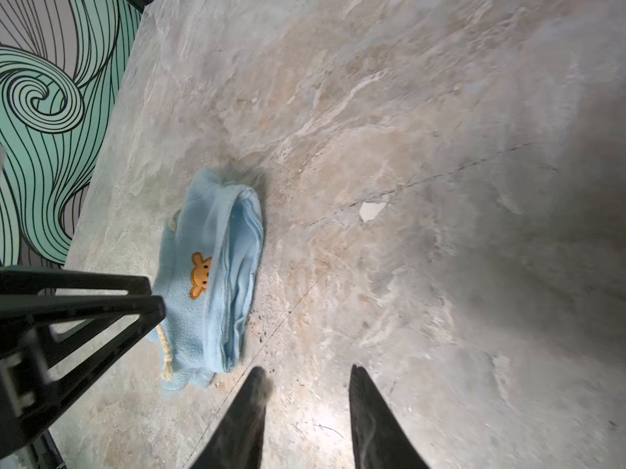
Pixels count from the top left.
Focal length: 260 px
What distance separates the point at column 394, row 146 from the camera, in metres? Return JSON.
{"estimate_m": 0.21}
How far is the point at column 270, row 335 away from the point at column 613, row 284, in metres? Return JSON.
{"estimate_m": 0.22}
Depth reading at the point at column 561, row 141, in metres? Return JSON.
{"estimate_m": 0.16}
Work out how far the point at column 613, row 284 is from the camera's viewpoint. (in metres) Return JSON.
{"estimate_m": 0.14}
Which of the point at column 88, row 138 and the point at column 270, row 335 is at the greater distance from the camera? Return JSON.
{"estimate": "point at column 88, row 138"}
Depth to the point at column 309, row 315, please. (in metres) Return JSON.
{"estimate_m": 0.22}
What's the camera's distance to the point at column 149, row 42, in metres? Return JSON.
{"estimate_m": 0.47}
